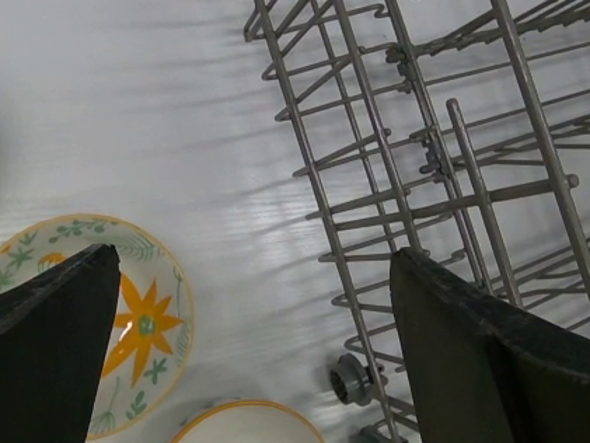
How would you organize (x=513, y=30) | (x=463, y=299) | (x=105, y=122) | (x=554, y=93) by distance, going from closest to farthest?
(x=463, y=299), (x=513, y=30), (x=105, y=122), (x=554, y=93)

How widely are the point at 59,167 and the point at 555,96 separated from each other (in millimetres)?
412

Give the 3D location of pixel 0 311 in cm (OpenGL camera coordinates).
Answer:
(-5.2, -1.6, -9.5)

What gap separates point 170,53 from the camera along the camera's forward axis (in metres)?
0.379

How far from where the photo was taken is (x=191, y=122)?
0.379m

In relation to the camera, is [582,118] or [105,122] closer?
[105,122]

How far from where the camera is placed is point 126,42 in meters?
0.370

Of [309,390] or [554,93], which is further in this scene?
[554,93]

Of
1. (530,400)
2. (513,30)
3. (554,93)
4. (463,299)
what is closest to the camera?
(530,400)

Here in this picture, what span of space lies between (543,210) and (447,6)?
0.188 m

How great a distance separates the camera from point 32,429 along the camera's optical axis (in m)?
0.097

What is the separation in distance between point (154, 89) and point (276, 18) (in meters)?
0.106

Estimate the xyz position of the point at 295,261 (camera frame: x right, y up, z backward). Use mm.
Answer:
(0, -28, -394)

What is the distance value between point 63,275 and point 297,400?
0.295 meters

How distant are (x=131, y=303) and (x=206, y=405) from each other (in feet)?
0.277

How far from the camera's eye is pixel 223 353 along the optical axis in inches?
14.59

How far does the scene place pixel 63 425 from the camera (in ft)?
0.366

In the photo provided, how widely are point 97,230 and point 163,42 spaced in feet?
0.489

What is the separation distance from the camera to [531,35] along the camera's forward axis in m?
0.480

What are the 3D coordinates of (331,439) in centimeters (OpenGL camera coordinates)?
(2.5, -15.1, -38.9)

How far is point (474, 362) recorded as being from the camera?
3.43 inches

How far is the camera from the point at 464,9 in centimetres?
46.2

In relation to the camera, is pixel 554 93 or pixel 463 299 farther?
pixel 554 93
